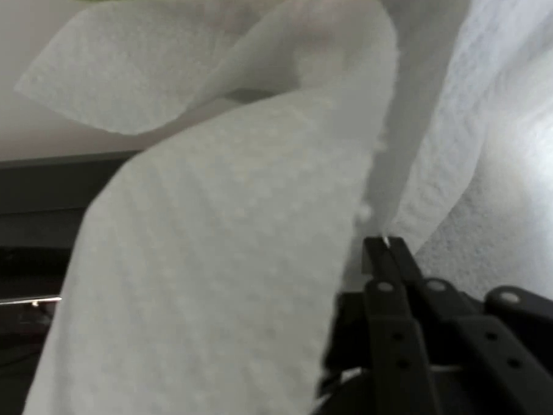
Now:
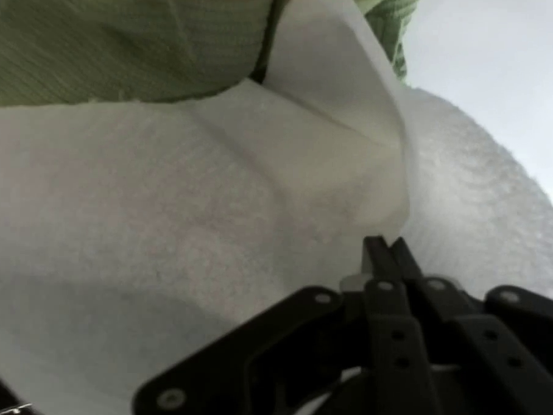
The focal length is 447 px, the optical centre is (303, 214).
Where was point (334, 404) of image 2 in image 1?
on the gripper
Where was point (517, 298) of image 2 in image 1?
on the gripper
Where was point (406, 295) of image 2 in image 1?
on the gripper
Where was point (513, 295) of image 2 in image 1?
on the gripper
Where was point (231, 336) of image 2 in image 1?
on the gripper
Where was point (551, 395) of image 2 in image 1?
on the gripper
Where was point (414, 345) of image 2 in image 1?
on the gripper
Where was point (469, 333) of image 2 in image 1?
on the gripper
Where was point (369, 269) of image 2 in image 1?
on the gripper
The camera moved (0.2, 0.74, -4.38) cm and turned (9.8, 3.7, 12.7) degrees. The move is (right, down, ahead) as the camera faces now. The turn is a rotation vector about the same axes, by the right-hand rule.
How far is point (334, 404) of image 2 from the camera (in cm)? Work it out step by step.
Same point in image 1: it moves with the camera, so can't triangulate
Estimated depth ≈ 8.7 cm
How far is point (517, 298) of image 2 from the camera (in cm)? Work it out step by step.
Same point in image 1: it moves with the camera, so can't triangulate
Estimated depth ≈ 11.8 cm
